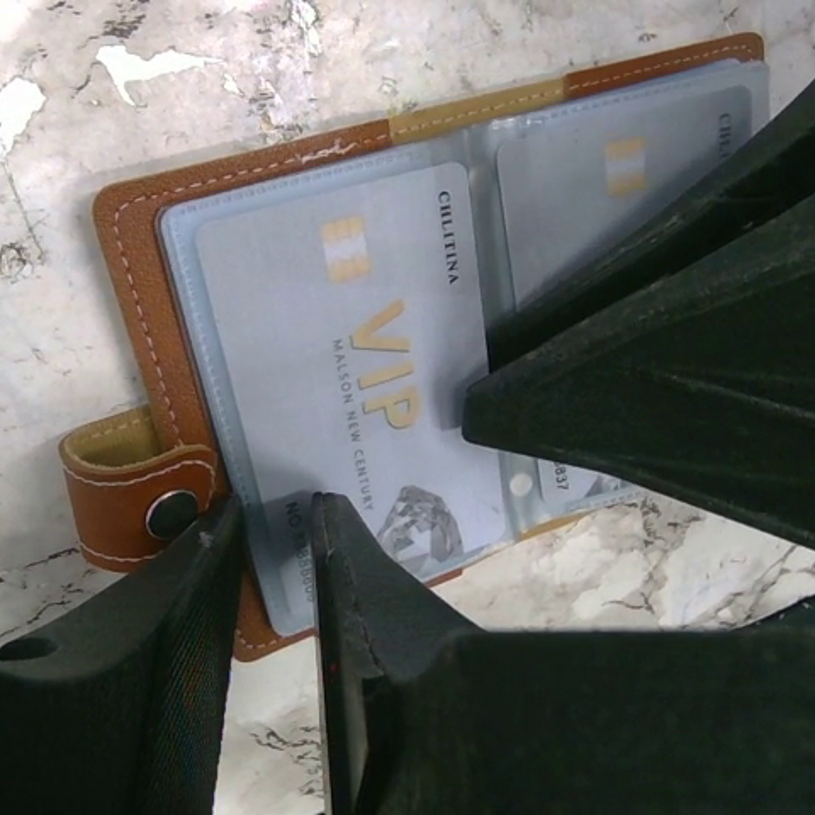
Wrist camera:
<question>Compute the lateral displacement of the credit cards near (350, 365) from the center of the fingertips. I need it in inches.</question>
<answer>For the fingers to line up with the credit cards near (350, 365), the hand should shift 0.6 inches to the right.</answer>
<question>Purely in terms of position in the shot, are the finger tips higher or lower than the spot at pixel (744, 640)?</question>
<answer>The finger tips are higher in the shot.</answer>
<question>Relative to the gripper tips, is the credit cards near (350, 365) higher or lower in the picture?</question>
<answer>In the picture, the credit cards near (350, 365) appears higher than the gripper tips.</answer>
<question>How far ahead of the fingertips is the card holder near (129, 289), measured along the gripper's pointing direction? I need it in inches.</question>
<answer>The approach-axis offset between the TCP and the card holder near (129, 289) is 0.7 inches.</answer>
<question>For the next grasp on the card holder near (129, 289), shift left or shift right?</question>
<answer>With respect to the fingers, the card holder near (129, 289) is located on the left.</answer>
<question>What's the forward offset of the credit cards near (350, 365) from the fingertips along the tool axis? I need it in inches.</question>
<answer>Measured along the approach axis, the fingertips are short of the credit cards near (350, 365) by 0.8 inches.</answer>
